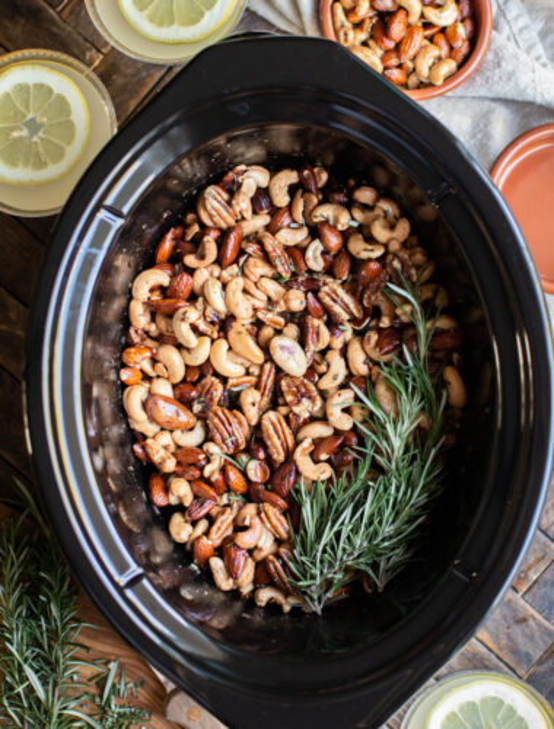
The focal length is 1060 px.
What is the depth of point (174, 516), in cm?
54.0
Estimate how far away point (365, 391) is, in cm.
54.1
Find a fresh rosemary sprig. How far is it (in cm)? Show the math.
Position in the image: (375, 480)
Opposite edges: (320, 611), (416, 290)
Apparent size = √((416 − 320)² + (611 − 290)²) = 335 px
Physical size ≈ 16.6 cm
Depth = focal length × physical size / apparent size = 1060 × 16.6 / 335 = 52.5 cm
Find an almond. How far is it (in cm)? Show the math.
Position in the image: (169, 413)
Opposite edges: (146, 401), (193, 425)
Apparent size = √((193 − 146)² + (425 − 401)²) = 53 px
Physical size ≈ 2.6 cm
Depth = focal length × physical size / apparent size = 1060 × 2.6 / 53 = 52.0 cm
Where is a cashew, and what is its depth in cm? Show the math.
Position in the image: (454, 387)
Opposite edges: (448, 365), (459, 407)
Apparent size = √((459 − 448)² + (407 − 365)²) = 43 px
Physical size ≈ 2.2 cm
Depth = focal length × physical size / apparent size = 1060 × 2.2 / 43 = 54.2 cm
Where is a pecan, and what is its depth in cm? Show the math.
Position in the image: (277, 436)
Opposite edges: (270, 410), (283, 459)
Apparent size = √((283 − 270)² + (459 − 410)²) = 51 px
Physical size ≈ 2.6 cm
Depth = focal length × physical size / apparent size = 1060 × 2.6 / 51 = 54.0 cm
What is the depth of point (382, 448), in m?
0.523
